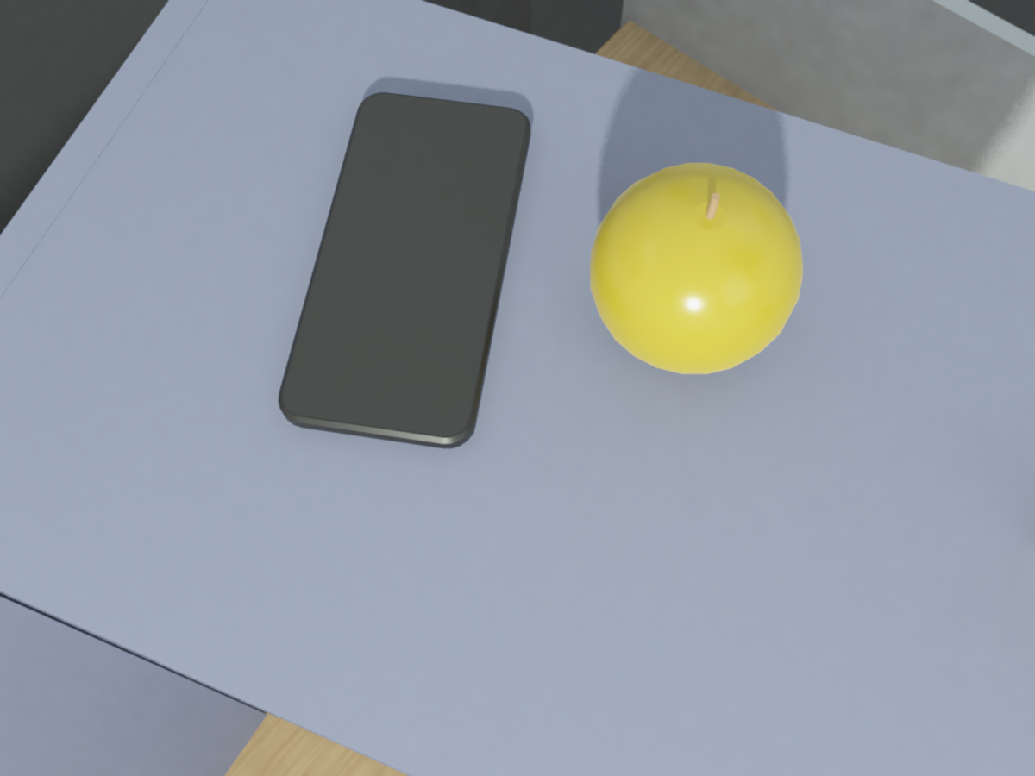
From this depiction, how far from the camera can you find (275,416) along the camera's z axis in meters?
0.351

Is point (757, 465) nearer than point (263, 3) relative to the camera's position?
Yes

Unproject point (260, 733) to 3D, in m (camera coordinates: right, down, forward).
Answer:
(-0.232, 0.311, 0.909)

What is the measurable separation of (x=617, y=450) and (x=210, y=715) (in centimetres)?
56.0

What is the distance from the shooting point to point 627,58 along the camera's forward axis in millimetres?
1215

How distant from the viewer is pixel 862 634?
319 millimetres

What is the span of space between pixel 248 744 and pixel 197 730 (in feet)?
0.485

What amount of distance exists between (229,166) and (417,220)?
8.1 cm

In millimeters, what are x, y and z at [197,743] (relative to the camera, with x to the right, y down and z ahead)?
(-248, 276, 783)

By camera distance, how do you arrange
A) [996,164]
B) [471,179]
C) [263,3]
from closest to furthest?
[471,179], [263,3], [996,164]

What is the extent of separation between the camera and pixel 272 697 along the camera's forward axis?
1.026ft

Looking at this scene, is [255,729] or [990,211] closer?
[990,211]

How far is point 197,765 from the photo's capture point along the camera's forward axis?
2.656ft

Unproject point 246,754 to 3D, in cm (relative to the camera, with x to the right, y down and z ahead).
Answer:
(-24.2, 32.7, 90.2)

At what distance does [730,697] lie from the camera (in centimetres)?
31.1

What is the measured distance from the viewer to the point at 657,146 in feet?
1.295

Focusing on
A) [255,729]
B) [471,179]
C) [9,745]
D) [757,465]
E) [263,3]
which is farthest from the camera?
[255,729]

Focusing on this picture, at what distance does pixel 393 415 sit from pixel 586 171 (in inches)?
4.94

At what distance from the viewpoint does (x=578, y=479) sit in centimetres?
34.0

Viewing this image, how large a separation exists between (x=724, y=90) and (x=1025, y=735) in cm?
100.3

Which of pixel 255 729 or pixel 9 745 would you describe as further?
pixel 255 729

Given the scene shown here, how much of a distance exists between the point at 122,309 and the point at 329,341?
8.1 cm

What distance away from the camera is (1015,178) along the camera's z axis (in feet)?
3.357
